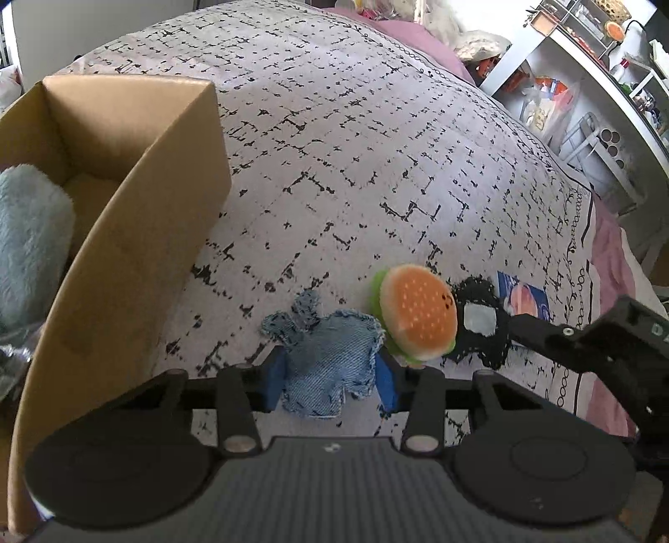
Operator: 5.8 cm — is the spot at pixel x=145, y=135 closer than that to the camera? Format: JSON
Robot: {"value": false}
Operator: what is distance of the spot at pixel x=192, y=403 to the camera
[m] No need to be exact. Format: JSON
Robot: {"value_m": 0.08}
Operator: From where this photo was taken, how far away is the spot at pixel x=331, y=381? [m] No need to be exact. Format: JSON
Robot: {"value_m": 0.13}
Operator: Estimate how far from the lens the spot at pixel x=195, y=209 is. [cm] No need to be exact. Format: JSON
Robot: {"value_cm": 14}
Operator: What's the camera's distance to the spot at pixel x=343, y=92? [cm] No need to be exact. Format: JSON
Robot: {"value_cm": 30}
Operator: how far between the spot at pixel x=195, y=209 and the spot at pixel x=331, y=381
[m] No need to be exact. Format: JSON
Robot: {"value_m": 0.10}
